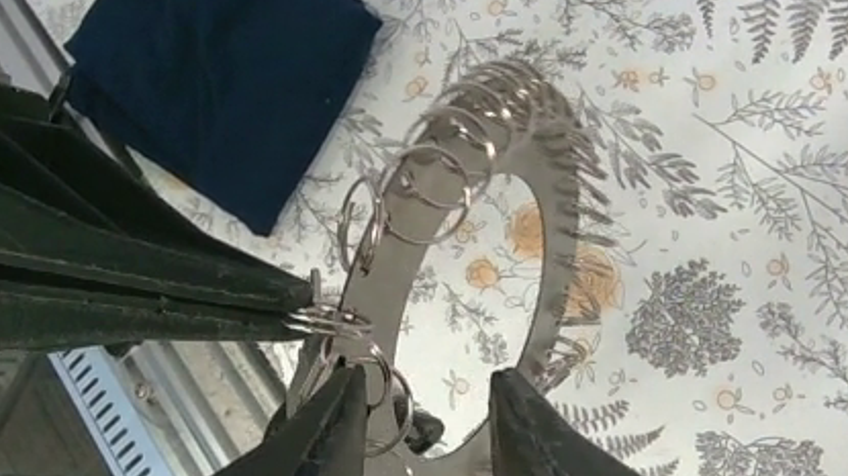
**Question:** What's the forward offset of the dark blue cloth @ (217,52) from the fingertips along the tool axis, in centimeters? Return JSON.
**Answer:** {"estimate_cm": 36.2}

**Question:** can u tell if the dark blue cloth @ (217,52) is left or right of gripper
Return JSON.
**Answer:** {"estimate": "left"}

